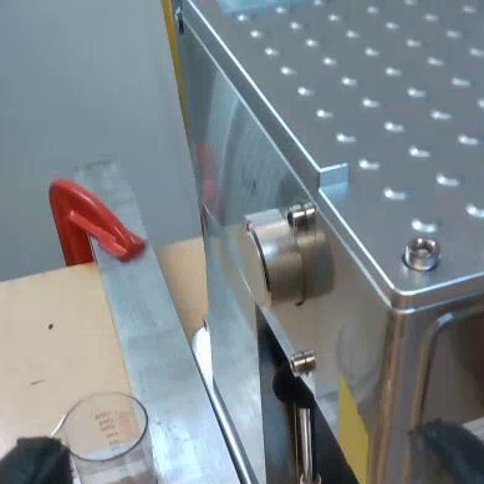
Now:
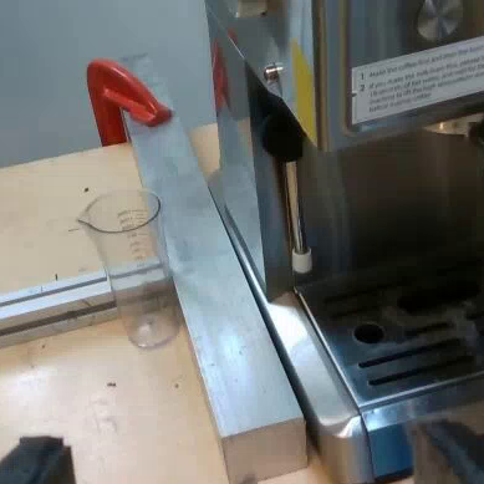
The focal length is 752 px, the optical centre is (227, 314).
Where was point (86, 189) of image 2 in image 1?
[50, 326]
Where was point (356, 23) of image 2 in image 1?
[433, 402]
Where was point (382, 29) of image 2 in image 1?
[462, 401]
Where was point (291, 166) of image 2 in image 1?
[305, 411]
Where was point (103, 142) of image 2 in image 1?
[67, 261]
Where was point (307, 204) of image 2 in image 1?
[320, 437]
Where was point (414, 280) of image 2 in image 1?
out of view
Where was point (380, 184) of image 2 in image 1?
hidden
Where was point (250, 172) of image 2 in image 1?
[255, 402]
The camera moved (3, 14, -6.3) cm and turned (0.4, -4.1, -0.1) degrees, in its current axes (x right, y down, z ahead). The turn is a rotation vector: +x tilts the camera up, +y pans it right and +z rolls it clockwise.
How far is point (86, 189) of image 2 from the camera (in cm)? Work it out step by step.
Match in image 1: (50, 326)
Lens distortion: small
Without the rotation = (50, 326) rotated by (-0.4, 4.1, 0.1) degrees = (106, 331)
Parallax in y = 331 − 189 = 142 px
Pixels from centre = 331 − 314 = 17 px
Depth = (focal length × move down − pixels from centre × move ahead) / parallax = (752 × 14 − 17 × (-6.3)) / 142 = (10528 − (-107.1)) / 142 = 10635.1 / 142 = 74.9 cm
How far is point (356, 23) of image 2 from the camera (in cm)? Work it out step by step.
Match in image 1: (433, 402)
Lens distortion: small
Without the rotation = (433, 402) rotated by (-0.4, 4.1, 0.1) degrees = (492, 410)
Parallax in y = 410 − 23 = 387 px
Pixels from centre = 410 − 314 = 96 px
Depth = (focal length × move down − pixels from centre × move ahead) / parallax = (752 × 14 − 96 × (-6.3)) / 387 = (10528 − (-604.8)) / 387 = 11132.8 / 387 = 28.8 cm
